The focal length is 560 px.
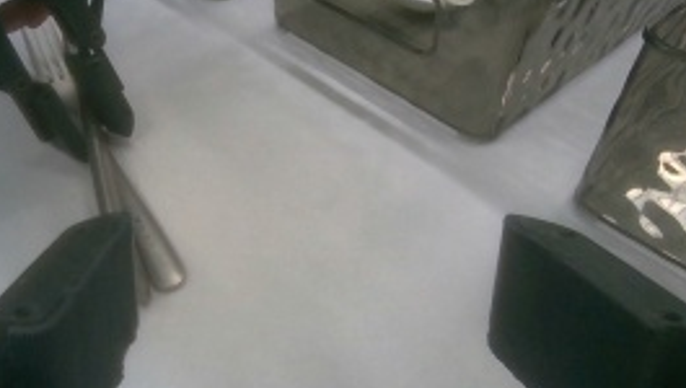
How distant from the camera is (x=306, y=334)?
19.8 cm

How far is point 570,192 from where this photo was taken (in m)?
0.25

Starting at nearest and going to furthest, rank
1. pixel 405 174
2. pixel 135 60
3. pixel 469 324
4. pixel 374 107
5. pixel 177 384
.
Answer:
1. pixel 177 384
2. pixel 469 324
3. pixel 405 174
4. pixel 374 107
5. pixel 135 60

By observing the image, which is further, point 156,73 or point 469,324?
point 156,73

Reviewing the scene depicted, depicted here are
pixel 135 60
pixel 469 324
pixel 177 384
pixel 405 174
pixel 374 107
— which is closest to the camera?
pixel 177 384

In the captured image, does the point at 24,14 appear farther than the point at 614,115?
Yes

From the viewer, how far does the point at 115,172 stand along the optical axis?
0.25 metres

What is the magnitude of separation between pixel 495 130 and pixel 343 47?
0.294 ft

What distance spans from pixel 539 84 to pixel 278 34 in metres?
0.14

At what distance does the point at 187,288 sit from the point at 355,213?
0.08 metres

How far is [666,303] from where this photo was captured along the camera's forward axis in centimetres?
7.7

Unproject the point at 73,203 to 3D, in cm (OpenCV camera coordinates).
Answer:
(-11.9, 0.4, 23.5)

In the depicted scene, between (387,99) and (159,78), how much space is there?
12.2 centimetres

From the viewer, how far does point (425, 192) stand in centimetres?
24.7

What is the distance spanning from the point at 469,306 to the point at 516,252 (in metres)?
0.12

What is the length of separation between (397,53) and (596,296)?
8.15 inches

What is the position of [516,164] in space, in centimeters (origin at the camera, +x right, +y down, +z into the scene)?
(7.5, -1.3, 26.1)

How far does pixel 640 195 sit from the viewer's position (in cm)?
21.8

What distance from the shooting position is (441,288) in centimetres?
21.4

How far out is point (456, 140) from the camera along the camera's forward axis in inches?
10.60

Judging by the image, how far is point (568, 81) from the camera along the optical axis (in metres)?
0.29

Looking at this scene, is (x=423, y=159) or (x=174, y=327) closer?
(x=174, y=327)

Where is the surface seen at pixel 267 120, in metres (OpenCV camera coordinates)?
(-0.038, -0.036, 0.276)
